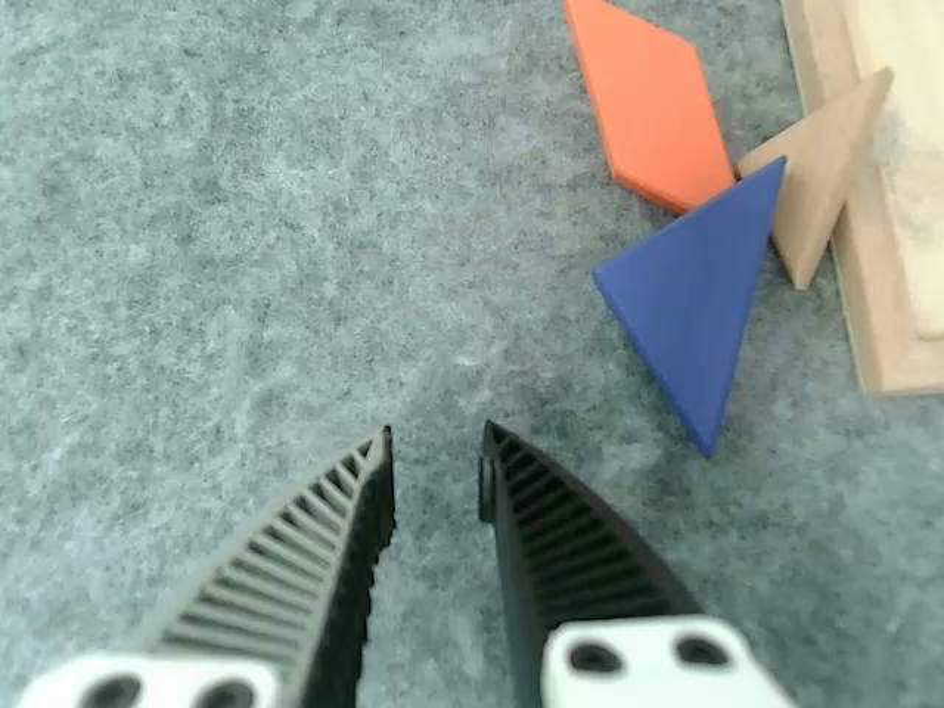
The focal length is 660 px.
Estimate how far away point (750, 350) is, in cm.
15.3
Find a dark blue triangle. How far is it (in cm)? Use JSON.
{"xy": [701, 294], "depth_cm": 14.3}
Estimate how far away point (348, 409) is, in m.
0.154
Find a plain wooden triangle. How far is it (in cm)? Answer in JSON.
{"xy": [819, 185], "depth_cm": 14.6}
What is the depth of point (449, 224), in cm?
16.3
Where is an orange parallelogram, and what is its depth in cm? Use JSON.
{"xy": [651, 95], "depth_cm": 15.6}
